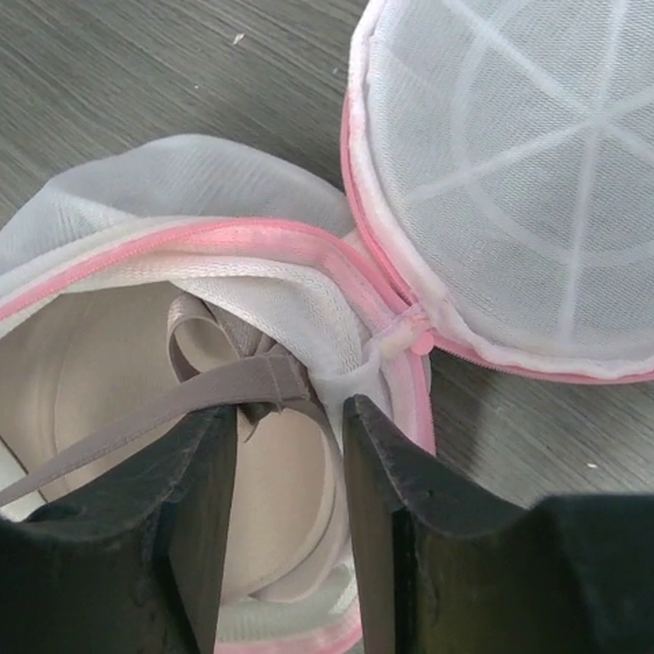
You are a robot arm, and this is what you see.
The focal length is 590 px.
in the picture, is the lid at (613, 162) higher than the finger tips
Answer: Yes.
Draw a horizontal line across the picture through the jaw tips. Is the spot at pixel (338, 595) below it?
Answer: Yes.
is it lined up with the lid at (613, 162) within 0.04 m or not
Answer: No.
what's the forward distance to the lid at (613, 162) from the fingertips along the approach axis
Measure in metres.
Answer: 0.06 m.
